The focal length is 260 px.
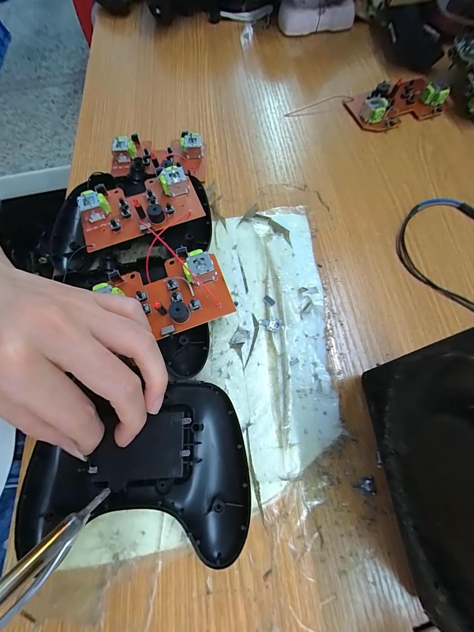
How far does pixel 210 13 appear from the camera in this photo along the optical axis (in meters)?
0.339

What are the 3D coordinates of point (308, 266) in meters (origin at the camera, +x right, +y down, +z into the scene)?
(0.057, -0.039, 0.205)

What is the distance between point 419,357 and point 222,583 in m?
0.158

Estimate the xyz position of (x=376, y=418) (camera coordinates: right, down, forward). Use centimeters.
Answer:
(8.7, 6.4, 16.3)

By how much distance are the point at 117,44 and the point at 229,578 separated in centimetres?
55.7

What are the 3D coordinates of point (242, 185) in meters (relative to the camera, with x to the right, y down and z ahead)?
(0.005, -0.120, 0.239)

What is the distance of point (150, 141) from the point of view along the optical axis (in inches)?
10.17

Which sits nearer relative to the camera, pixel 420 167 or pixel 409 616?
pixel 409 616

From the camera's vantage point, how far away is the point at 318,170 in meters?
0.242

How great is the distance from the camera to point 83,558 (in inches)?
5.72

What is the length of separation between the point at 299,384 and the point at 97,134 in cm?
31.6

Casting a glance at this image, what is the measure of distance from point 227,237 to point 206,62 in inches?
9.79

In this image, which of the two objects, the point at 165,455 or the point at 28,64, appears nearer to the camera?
the point at 165,455

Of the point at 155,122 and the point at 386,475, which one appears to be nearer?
the point at 386,475

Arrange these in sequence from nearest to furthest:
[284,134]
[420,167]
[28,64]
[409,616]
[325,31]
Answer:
[409,616] → [420,167] → [284,134] → [325,31] → [28,64]

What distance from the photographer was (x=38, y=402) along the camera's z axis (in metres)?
0.110

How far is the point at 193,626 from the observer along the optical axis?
0.136m

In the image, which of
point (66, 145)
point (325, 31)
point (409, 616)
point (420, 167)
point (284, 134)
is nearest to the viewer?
point (409, 616)

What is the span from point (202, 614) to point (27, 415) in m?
0.139

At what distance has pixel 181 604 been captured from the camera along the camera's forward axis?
0.139 m

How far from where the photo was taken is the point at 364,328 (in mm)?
186

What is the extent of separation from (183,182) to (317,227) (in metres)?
0.115

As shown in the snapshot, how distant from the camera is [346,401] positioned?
16.9 centimetres
